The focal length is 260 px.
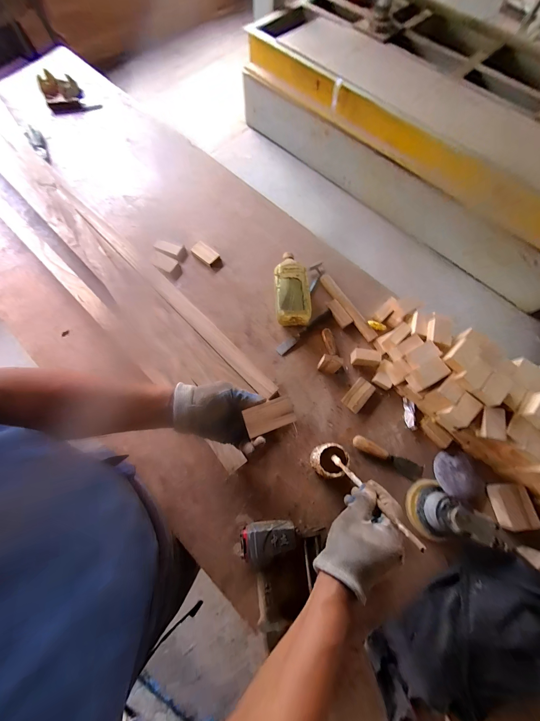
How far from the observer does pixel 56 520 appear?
222 mm

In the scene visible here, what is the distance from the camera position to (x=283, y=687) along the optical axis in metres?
0.26

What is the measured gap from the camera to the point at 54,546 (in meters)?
0.21

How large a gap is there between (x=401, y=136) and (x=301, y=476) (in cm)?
178.1

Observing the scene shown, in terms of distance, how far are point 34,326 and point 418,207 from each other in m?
1.88

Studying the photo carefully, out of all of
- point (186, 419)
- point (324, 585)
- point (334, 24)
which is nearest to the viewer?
point (324, 585)

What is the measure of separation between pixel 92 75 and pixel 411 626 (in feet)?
6.16

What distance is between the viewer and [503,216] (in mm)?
1305

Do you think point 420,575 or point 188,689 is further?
point 188,689

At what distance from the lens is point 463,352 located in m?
0.55

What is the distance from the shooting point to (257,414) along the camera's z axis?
16.18 inches

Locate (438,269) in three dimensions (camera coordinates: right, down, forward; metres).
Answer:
(1.021, -0.551, 1.557)

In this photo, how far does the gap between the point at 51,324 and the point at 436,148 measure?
1.86m

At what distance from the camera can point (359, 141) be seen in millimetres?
1521

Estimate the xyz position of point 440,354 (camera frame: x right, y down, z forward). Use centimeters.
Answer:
(38.1, -1.2, 57.1)

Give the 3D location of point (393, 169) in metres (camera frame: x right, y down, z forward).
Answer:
(0.718, -1.103, 1.486)

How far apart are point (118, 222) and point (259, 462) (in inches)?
33.04

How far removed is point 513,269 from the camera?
4.389 feet

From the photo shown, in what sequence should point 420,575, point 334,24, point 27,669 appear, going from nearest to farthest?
1. point 27,669
2. point 420,575
3. point 334,24

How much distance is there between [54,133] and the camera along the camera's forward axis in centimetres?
94.8

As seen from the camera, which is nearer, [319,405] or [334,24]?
[319,405]

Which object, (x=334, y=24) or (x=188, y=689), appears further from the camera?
(x=334, y=24)

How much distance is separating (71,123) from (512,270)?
2.07 meters
